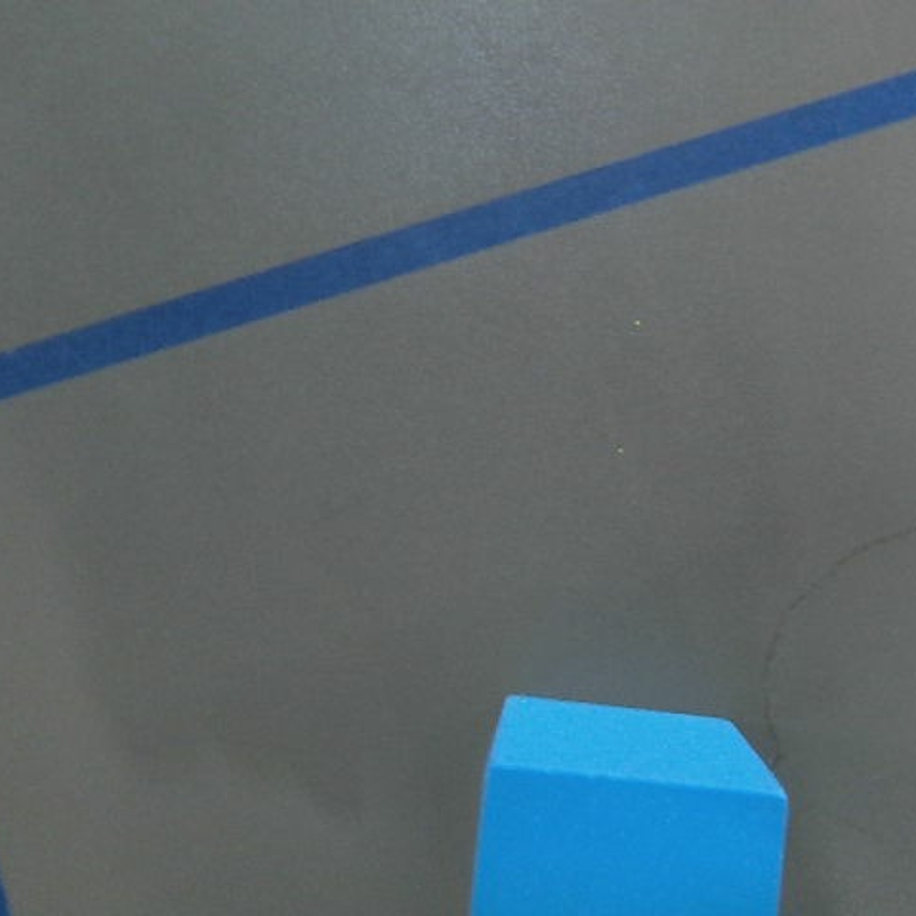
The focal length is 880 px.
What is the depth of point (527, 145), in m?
0.198
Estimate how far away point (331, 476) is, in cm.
19.5
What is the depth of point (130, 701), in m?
0.193
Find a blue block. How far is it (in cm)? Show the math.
Pixel: (621, 811)
Opposite edges: (483, 804), (785, 833)
Span in the image = √((785 − 483)² + (833 − 804)²) = 303 px
Actual span ≈ 4.7 cm
Depth = focal length × actual span / span in the image = 880 × 4.7 / 303 = 13.7 cm
